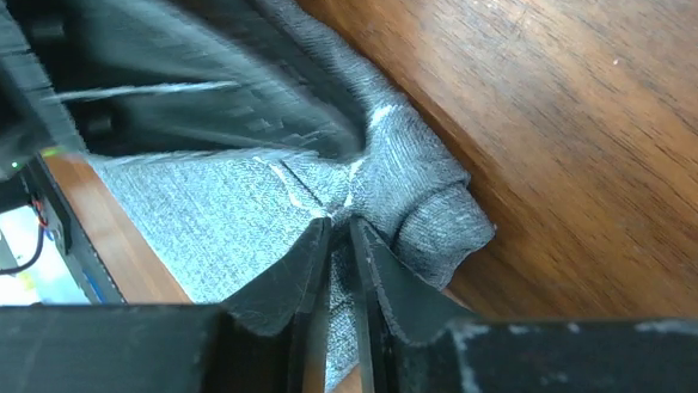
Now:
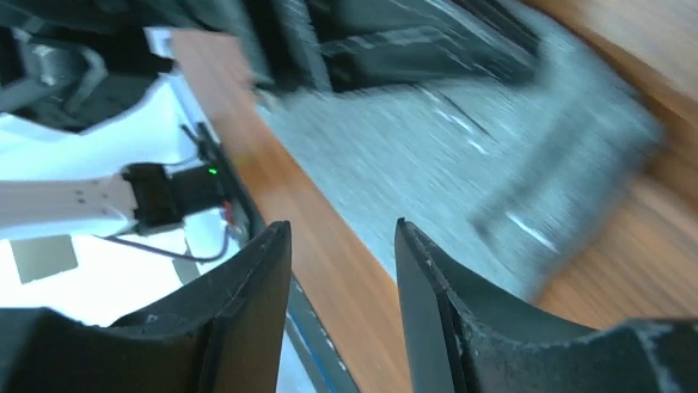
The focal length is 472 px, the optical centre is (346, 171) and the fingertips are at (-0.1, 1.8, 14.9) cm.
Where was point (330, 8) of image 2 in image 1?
[66, 33]
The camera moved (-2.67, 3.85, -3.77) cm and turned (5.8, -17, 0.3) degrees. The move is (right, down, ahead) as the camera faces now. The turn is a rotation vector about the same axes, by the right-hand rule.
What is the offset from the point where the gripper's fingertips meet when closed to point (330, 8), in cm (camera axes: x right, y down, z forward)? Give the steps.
Same point in image 1: (66, 33)
Lens distortion: small
With the camera's turn undone = (66, 33) rotated by (-5.8, 17, -0.3) degrees = (235, 97)
Parallax in x = 235 − 330 = -95 px
Pixels from centre = 235 − 346 = -111 px
Depth = (focal length × move right − pixels from centre × move ahead) / parallax = (472 × (-2.67) − (-111) × (-3.77)) / (-95) = (-1260.24 − 418.47) / (-95) = -1678.71 / (-95) = 17.7 cm
Right of the camera = (x − centre x) × depth / focal length = (330 − 346) × 17.7 / 472 = -0.6 cm
Down from the camera = (y − centre y) × depth / focal length = (8 − 171) × 17.7 / 472 = -6.1 cm
From the fingertips = (right, down, depth) − fingertips = (-0.6, -6.1, 17.7) − (-0.1, 1.8, 14.9) = (-0.5, -7.9, 2.8) cm
Between the fingers? no
